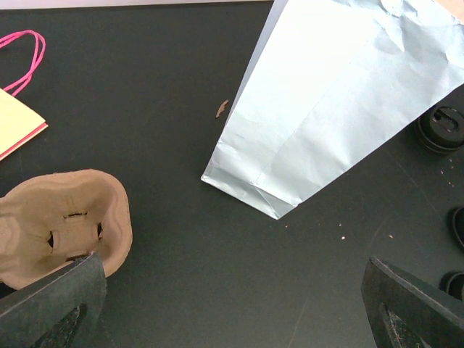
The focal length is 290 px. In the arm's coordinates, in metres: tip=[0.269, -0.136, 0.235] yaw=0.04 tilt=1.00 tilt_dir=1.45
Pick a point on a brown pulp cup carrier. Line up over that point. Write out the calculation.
Brown pulp cup carrier: at (61, 221)
Going straight down, the gripper lands at: (182, 319)
Gap right in the image ~ -0.130 m
Gap up in the image ~ 0.082 m
Image right, in the arm's axes = (cos(yaw), sin(yaw)) = (cos(0.04), sin(0.04)) = (0.999, 0.040)
Image up, in the arm's axes = (-sin(yaw), cos(yaw)) = (-0.040, 0.999)
Move = gap right * image right + gap up * image up = -0.130 * (0.999, 0.040) + 0.082 * (-0.040, 0.999) = (-0.133, 0.077) m
Target = tip + move = (0.269, -0.136) + (-0.133, 0.077) = (0.136, -0.059) m
Distance to move = sqrt((-0.133)**2 + 0.077**2) = 0.154 m
Lined up before moving (within 0.02 m)? 0.154 >= 0.02, so no
